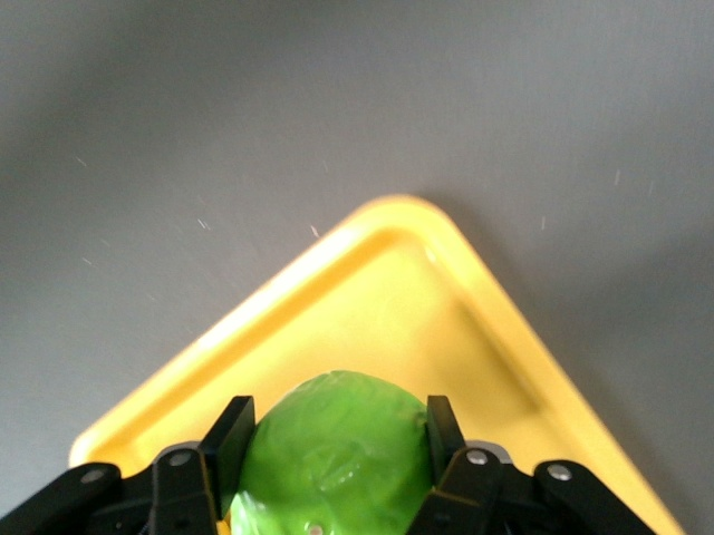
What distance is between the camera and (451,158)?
0.24 meters

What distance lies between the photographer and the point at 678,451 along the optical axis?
236mm

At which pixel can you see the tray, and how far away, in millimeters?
(391, 290), 260 millimeters

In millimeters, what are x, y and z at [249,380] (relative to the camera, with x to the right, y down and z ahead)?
(-75, 76, 293)

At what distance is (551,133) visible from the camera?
0.756ft

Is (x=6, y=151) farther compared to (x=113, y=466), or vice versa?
(x=6, y=151)

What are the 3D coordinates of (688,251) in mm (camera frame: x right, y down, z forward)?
(171, -9, 222)

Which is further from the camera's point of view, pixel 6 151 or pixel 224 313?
pixel 6 151

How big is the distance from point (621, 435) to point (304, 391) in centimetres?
19.7

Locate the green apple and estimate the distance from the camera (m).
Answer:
[336,457], 0.127 m

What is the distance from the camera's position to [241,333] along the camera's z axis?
10.49 inches

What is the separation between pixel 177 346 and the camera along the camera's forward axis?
0.31 meters

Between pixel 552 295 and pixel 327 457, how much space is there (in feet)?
0.55

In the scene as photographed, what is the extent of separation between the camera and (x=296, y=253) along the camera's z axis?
10.82 inches

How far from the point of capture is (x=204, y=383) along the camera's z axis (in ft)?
0.98

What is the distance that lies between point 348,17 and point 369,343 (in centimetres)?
19.4

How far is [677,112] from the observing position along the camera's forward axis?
21.5 cm

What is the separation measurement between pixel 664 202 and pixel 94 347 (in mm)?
385

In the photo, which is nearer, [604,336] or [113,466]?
[113,466]
